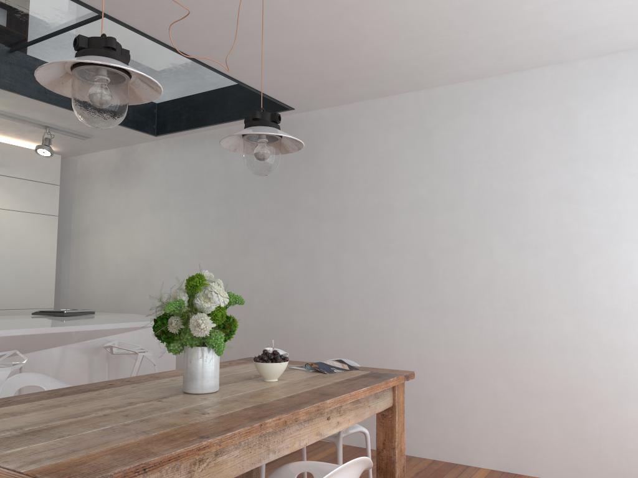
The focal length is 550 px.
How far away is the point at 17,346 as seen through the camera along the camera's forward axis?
3219 millimetres

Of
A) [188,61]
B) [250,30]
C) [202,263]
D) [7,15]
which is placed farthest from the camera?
[202,263]

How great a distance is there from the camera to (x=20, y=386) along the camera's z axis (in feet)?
8.33

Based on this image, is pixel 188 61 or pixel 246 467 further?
pixel 188 61

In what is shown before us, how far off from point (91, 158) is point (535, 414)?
477 centimetres

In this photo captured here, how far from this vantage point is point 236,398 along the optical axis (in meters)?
1.91

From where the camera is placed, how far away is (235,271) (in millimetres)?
4608

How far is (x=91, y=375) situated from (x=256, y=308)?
1340 millimetres

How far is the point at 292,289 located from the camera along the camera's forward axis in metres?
4.30

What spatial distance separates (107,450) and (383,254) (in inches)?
111

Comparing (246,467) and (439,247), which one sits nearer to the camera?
(246,467)

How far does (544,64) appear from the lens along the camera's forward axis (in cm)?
343

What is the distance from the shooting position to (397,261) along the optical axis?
3862 millimetres

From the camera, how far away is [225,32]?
119 inches

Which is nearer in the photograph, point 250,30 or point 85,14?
point 250,30

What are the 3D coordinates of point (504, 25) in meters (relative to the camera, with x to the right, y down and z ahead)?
(0.98, -1.13, 2.92)

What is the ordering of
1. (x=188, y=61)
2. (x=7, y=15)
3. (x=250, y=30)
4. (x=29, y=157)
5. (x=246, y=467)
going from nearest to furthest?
(x=246, y=467) → (x=250, y=30) → (x=7, y=15) → (x=188, y=61) → (x=29, y=157)

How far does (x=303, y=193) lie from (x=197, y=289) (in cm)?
245

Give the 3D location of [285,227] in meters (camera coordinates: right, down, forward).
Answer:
(-0.27, -0.09, 4.39)

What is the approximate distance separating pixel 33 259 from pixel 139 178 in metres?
1.27

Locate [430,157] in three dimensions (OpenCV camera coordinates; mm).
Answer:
(769, -559, 3797)

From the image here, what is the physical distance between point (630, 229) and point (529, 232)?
1.79ft

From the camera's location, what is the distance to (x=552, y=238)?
11.0 ft
